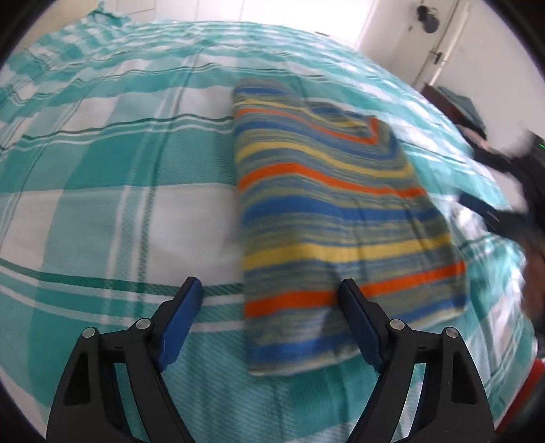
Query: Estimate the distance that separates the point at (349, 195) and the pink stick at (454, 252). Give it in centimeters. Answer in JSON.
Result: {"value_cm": null}
Query: Do you see a striped garment anywhere? Answer in JSON.
Result: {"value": true}
Query: What is the depth value of the bedspread at (102, 191)? Give it in centimeters. Answer in JSON.
Result: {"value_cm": 12.2}
